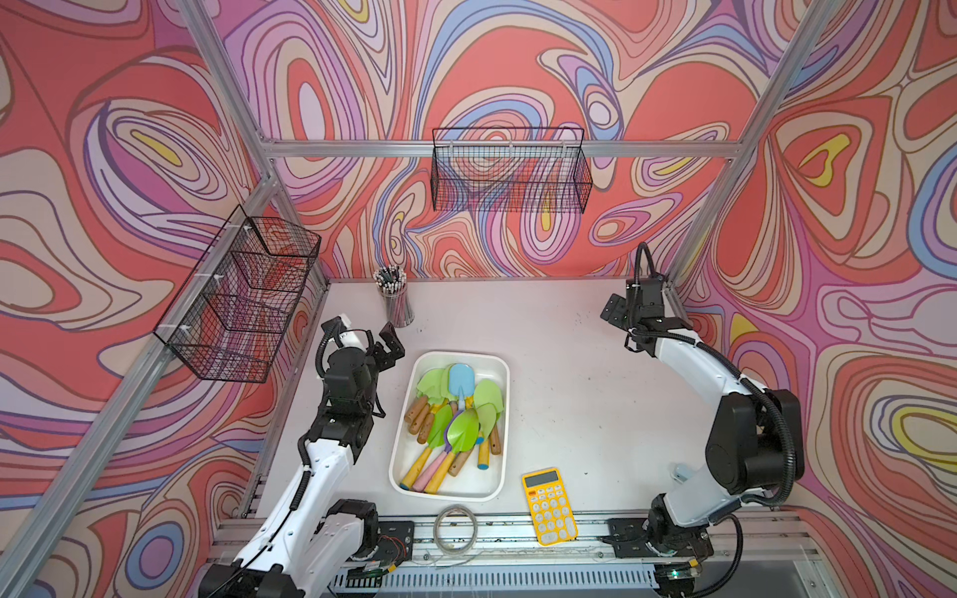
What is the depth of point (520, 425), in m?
0.912
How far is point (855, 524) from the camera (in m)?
0.658
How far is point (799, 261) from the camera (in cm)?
75.8
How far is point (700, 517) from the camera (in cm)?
60.0
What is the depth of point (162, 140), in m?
0.644
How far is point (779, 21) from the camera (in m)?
0.734
